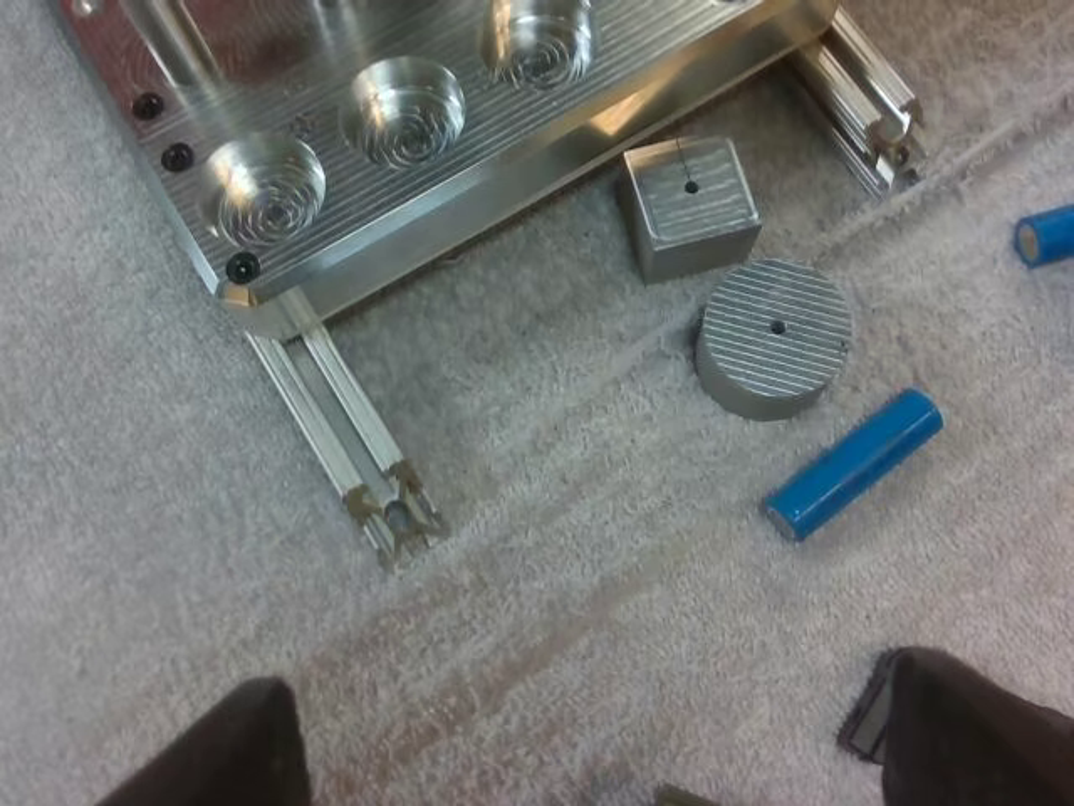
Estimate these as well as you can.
(1) From this photo, how wide is the round metal disc seen at x=774, y=343? In m, please. Reply in plain English.
Solution: Maybe 0.047 m.
(2) What is the true length of the blue cylinder seen at x=875, y=449, not its size in pixels? In m, please. Reply in plain English.
Solution: Around 0.067 m long.
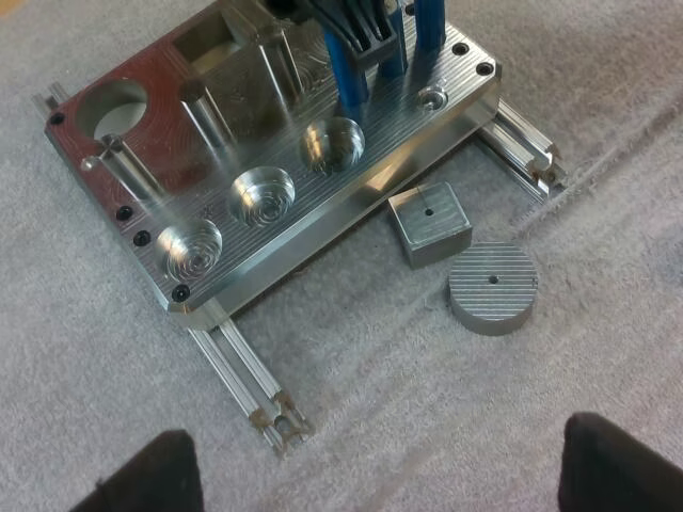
(3) From this photo, how wide is the ribbed metal disc seen at x=494, y=277? In m, please. Reply in plain English.
Solution: Maybe 0.047 m.
